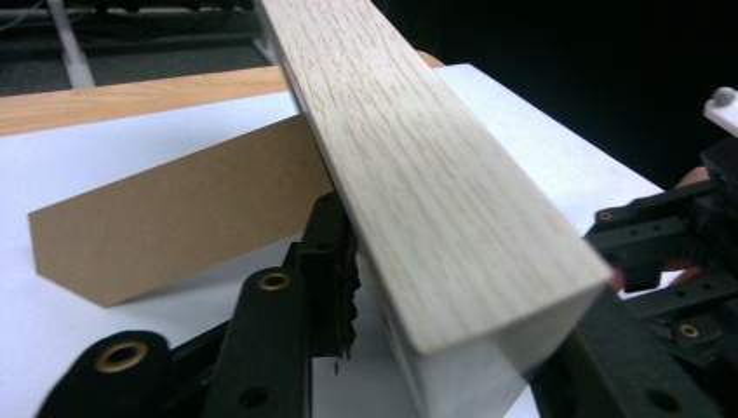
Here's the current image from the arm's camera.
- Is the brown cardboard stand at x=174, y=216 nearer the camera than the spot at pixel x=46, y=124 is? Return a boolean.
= true
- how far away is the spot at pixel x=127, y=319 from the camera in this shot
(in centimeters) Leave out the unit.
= 20.8
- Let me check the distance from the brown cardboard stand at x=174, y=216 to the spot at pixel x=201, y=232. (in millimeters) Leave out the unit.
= 16
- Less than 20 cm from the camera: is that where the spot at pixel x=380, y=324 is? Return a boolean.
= false
